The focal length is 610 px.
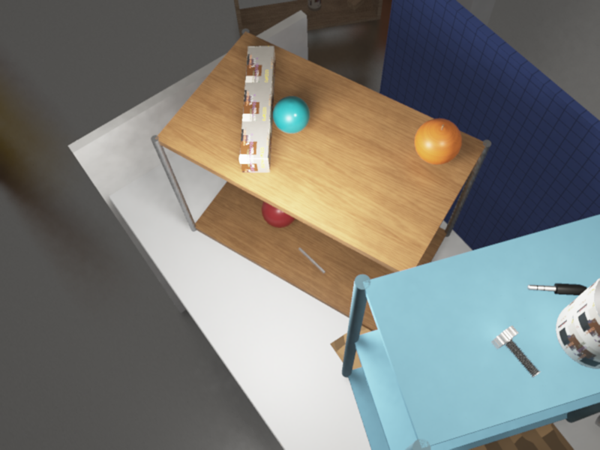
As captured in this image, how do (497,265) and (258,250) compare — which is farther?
(258,250)

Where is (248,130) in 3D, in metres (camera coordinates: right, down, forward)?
(-0.076, -0.140, 0.909)

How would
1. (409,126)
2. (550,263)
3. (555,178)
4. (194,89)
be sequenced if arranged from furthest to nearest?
(555,178), (194,89), (409,126), (550,263)

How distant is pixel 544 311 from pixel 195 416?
141.0 cm

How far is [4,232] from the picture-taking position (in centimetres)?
214.8

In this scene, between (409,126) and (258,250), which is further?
(258,250)

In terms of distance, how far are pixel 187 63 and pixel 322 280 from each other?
5.127 feet

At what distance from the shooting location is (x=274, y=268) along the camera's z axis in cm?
119.5

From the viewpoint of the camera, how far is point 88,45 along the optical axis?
251.2 cm

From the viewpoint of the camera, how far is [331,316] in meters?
1.162

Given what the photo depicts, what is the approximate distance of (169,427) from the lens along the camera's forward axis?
1.844 m

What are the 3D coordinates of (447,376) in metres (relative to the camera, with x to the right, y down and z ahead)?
(0.155, 0.159, 0.642)

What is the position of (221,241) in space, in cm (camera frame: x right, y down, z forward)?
(-15.7, 3.2, 122.4)

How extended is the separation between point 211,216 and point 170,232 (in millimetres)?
89

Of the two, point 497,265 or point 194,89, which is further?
point 194,89

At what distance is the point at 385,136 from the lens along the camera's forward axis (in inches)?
37.18

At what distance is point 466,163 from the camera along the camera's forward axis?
3.015 ft

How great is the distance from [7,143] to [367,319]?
1.764 meters

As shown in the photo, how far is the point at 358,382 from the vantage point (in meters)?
1.099

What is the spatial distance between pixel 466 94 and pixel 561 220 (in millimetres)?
360

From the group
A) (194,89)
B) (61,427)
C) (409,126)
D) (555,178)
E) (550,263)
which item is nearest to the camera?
(550,263)

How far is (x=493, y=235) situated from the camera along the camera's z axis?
5.533 feet

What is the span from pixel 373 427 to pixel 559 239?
0.521m
